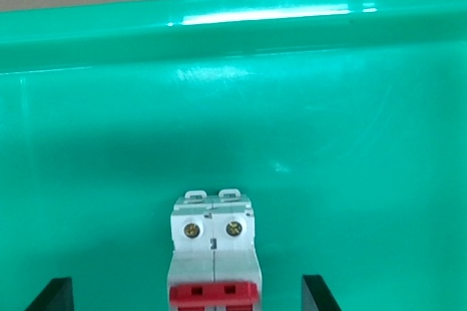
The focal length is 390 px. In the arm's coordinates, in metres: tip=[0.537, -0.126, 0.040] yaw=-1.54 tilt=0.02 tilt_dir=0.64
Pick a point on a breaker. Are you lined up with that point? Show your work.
Breaker: at (214, 292)
Spot straight below the gripper: (187, 283)
Error right in the picture ≈ 0.011 m
Error up in the picture ≈ 0.006 m, ignoring height (the point only appears below the landing spot because of the viewpoint)
Picture right, in the arm's axes = (cos(yaw), sin(yaw)) = (cos(-1.54), sin(-1.54)) = (0.031, -1.000)
Picture up, in the arm's axes = (-sin(yaw), cos(yaw)) = (1.000, 0.031)
Move = error right × picture right + error up × picture up = 0.011 × (0.031, -1.000) + 0.006 × (1.000, 0.031) = (0.006, -0.011) m
Target = tip + move = (0.537, -0.126) + (0.006, -0.011) = (0.543, -0.137) m
Distance to move = √(0.006² + (-0.011)²) = 0.013 m
Lined up (within 0.02 m)? 0.013 < 0.02, so yes
